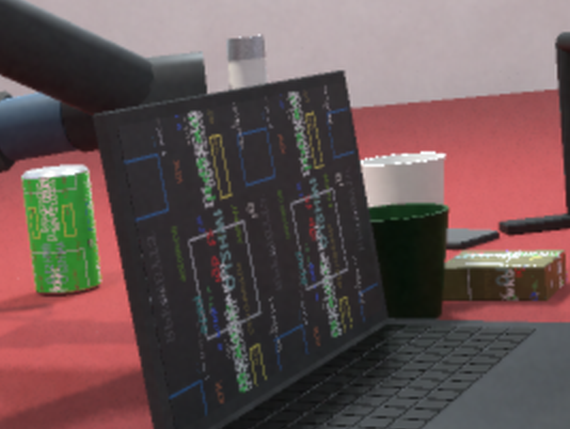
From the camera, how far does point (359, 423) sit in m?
0.72

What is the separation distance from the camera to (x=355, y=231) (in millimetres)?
937

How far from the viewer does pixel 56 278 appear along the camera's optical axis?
1232 millimetres

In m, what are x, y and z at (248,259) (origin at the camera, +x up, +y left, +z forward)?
(-0.028, 0.023, 0.797)

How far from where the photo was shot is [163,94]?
0.97m

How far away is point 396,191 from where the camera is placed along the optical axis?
108.1 cm

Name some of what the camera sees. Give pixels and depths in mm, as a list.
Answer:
- can (60, 231): 1225 mm
- laptop (312, 323): 862 mm

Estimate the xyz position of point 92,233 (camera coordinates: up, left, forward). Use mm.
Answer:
(-19, 188, 1249)

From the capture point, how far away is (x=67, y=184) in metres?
1.22

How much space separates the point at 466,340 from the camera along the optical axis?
0.88 meters

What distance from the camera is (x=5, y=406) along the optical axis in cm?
86.5
